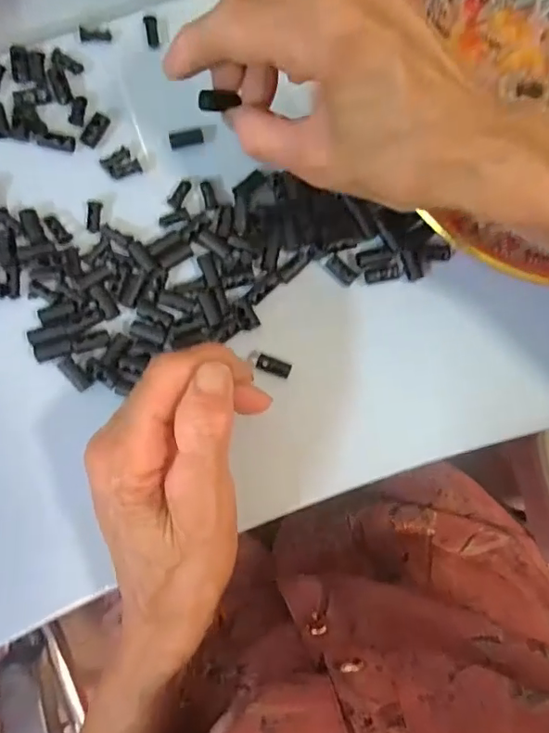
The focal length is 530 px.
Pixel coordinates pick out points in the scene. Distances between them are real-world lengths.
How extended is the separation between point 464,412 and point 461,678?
0.422 feet

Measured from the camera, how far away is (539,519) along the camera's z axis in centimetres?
75.3

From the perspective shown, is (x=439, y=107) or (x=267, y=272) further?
(x=267, y=272)

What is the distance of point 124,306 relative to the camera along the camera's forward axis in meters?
0.270

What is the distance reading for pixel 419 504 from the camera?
44.3 centimetres

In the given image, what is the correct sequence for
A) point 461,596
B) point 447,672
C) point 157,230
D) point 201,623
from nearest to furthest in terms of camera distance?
point 201,623 < point 447,672 < point 157,230 < point 461,596

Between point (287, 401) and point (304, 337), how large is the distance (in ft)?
0.115

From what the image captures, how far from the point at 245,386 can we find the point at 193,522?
6.7 centimetres

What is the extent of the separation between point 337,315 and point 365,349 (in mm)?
24

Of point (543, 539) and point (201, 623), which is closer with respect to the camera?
point (201, 623)

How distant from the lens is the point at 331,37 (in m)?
0.172

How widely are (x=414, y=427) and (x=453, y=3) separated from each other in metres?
0.242

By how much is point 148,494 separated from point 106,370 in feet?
0.284

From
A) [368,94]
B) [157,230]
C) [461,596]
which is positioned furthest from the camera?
[461,596]

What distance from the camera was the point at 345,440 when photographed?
10.99 inches

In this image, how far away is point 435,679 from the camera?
9.40 inches

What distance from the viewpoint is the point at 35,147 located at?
27.6 cm

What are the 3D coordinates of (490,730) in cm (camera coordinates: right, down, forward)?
(8.5, 14.4, 20.9)

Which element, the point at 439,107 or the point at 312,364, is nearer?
the point at 439,107

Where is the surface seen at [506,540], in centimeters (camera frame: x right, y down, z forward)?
(18.6, 13.9, 42.3)

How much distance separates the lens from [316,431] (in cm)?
27.8

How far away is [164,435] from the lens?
0.208m

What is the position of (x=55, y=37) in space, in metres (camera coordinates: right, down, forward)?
(-0.116, -0.175, 0.281)
